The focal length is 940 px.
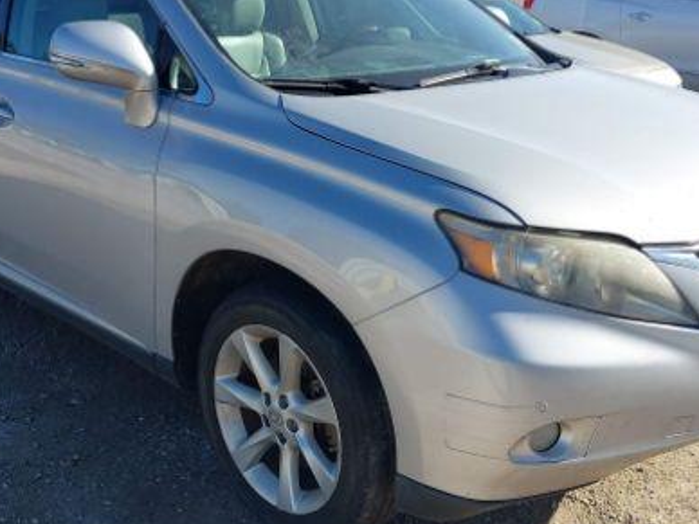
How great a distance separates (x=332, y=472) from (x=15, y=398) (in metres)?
1.63

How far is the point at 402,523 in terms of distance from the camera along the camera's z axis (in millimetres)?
2901

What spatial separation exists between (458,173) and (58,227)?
160cm

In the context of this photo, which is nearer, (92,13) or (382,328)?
(382,328)

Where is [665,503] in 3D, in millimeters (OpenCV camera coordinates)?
(1005, 771, 3047)

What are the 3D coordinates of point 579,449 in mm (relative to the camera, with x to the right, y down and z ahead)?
(548, 449, 2275)

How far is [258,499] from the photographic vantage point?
111 inches

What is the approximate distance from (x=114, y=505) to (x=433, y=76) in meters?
1.72

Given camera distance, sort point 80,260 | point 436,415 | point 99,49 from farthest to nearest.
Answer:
point 80,260 > point 99,49 > point 436,415

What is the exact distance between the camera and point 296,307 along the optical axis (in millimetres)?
2470

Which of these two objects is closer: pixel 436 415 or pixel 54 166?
pixel 436 415

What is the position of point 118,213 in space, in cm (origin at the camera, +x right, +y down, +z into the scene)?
(-74, -16, 296)

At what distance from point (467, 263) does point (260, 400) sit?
852mm

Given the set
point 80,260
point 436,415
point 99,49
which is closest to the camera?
point 436,415

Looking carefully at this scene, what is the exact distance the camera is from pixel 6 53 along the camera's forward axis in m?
3.50

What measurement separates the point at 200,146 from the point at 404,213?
29.4 inches

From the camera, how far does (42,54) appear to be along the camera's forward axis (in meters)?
3.36

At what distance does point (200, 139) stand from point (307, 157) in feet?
1.37

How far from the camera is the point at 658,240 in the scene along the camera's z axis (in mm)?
2277

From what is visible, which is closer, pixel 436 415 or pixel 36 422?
pixel 436 415

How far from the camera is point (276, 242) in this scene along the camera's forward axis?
2.46m

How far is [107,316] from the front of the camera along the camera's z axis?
10.5ft

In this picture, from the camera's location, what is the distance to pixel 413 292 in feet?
7.21
